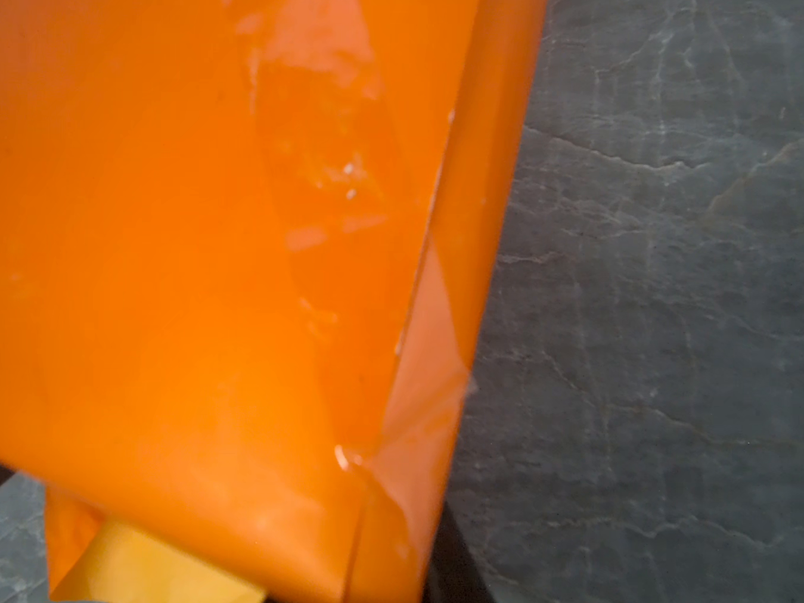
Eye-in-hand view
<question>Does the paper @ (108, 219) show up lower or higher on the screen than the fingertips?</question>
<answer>higher</answer>
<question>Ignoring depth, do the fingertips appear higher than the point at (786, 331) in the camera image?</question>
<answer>no</answer>
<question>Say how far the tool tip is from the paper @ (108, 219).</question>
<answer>7.6 cm</answer>
